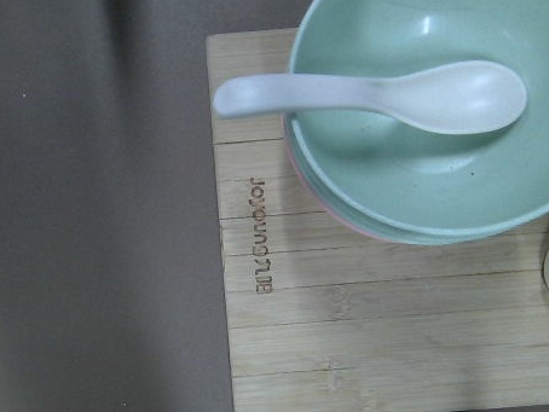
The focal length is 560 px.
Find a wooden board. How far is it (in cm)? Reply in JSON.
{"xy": [358, 325], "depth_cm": 34.6}
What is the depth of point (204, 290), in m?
0.357
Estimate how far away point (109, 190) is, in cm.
35.2
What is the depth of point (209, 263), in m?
0.355
